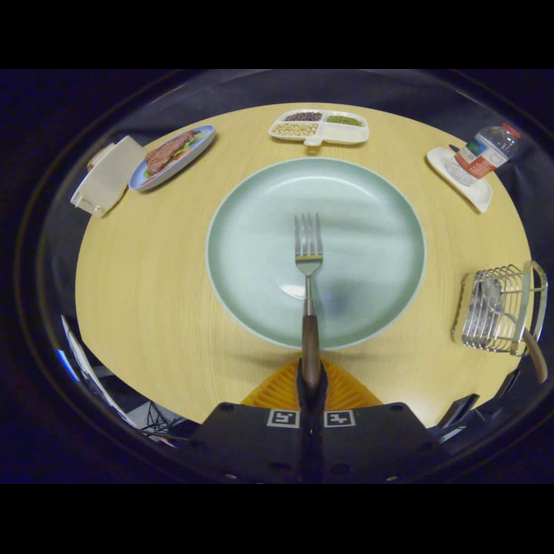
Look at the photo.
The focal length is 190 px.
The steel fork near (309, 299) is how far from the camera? 148 mm
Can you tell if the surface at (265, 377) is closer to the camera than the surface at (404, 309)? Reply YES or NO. NO
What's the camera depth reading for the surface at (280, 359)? 163 mm
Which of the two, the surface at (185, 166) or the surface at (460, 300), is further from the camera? the surface at (185, 166)
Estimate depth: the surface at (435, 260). 147 mm
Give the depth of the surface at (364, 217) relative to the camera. 164 mm
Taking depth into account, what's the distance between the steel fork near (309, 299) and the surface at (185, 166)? 336 mm
